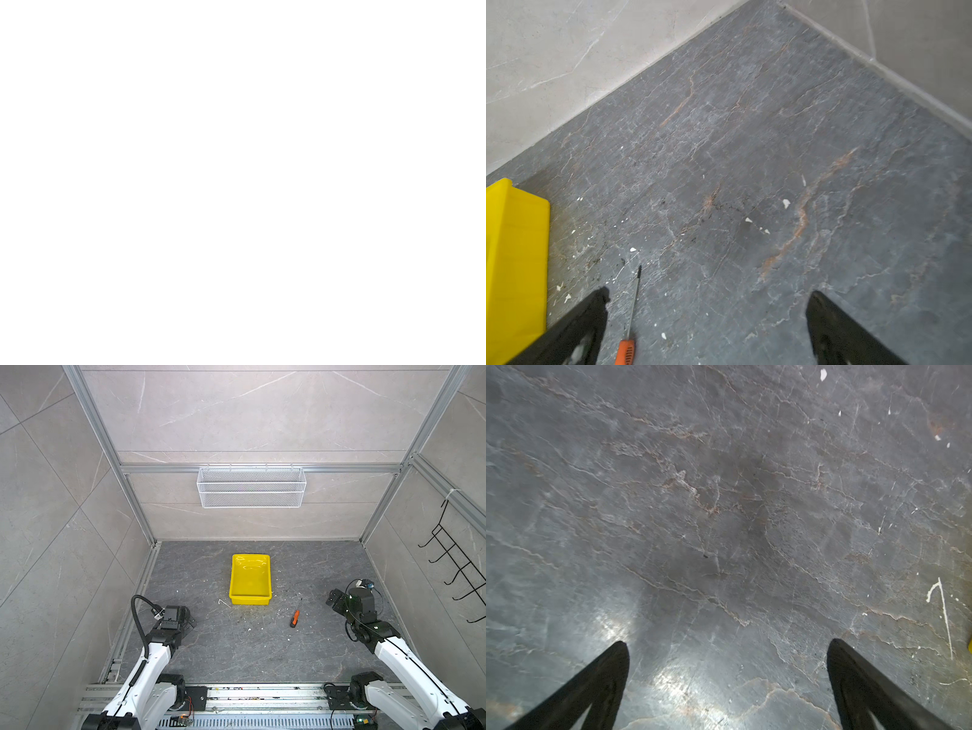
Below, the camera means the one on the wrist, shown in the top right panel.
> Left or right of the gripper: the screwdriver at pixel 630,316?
left
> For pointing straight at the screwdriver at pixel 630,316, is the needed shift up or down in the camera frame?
down
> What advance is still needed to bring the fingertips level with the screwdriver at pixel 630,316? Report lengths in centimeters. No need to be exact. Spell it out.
nine centimetres
